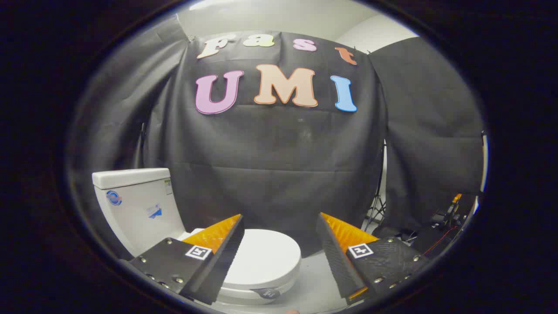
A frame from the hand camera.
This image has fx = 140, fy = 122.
Question: Say how much deeper the tripod at (x=378, y=205) sits than the black cloth wall at (x=279, y=166). A rough figure will do. Write numbers in words.
Answer: Sixteen centimetres

Question: How distant is the surface at (x=360, y=74) from the black cloth wall at (x=279, y=166)? A rough figure will do. Write numbers in words.
Answer: One hundred nine centimetres

Question: Depth estimate for the surface at (x=273, y=165), please. A rough figure will do. Write numbers in words.
Answer: Seventy-two centimetres

